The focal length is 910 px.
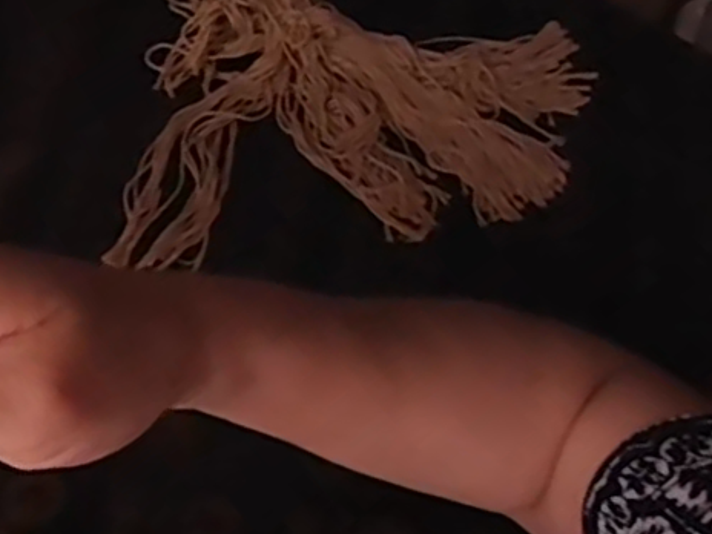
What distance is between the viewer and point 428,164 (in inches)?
21.28

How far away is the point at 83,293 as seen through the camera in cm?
22.1

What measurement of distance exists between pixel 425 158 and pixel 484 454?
0.782ft

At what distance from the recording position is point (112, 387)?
21.7cm

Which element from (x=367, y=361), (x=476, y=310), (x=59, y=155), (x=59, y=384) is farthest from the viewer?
(x=59, y=155)

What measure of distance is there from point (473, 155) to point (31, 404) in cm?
37.4

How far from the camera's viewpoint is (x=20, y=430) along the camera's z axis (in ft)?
0.680

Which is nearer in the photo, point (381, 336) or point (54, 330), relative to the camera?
point (54, 330)

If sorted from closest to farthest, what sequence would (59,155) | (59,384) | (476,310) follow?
(59,384)
(476,310)
(59,155)

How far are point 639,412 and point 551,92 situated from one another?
26.5cm

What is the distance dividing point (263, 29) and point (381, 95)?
0.284 ft

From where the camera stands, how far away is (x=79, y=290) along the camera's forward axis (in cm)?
22.1

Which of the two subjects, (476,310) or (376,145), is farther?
(376,145)

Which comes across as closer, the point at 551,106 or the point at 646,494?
the point at 646,494

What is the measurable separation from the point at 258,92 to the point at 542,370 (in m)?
0.286

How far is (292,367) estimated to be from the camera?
0.283 metres

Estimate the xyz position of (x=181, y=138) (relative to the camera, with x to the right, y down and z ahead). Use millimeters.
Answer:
(-103, -76, 539)

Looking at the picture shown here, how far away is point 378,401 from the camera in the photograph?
1.033 ft

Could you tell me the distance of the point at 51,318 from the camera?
0.684 feet

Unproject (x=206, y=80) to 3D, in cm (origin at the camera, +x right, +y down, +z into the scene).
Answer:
(-9.3, -11.6, 56.3)

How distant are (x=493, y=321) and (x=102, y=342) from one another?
7.03 inches

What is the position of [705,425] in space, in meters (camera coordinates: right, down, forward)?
(0.128, 0.058, 0.329)

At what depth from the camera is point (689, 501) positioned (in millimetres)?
303
